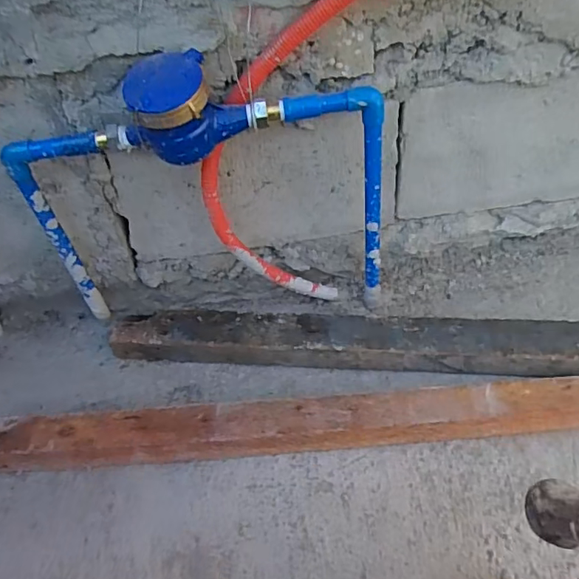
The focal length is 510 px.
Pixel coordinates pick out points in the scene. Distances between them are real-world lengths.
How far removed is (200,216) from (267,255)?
0.404ft

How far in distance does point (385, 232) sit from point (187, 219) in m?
0.296

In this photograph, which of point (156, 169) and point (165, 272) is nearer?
point (156, 169)

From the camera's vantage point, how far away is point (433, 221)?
2.542 ft

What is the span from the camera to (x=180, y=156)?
1.808ft

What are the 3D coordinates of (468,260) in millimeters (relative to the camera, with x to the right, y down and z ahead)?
(283, -46, 806)

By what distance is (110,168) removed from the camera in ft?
2.153

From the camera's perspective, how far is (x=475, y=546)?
0.537 m

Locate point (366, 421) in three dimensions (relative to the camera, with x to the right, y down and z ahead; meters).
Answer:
(0.091, 0.156, 0.603)

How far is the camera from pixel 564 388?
605mm

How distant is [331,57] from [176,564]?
0.588m

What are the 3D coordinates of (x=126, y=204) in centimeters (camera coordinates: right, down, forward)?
(-22.3, -11.7, 69.8)

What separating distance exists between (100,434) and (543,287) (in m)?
0.660

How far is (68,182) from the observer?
0.663 meters

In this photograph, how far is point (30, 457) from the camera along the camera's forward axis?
62.6 centimetres

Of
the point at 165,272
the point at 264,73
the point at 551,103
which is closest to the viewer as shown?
the point at 264,73

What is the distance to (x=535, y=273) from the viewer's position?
787mm

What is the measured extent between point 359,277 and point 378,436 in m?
0.270

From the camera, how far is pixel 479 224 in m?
0.784

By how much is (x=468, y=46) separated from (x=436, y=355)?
0.378 m

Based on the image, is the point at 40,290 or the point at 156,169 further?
the point at 40,290

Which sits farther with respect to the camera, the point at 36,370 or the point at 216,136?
the point at 36,370

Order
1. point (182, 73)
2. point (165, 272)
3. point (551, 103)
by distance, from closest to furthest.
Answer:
point (182, 73) < point (551, 103) < point (165, 272)
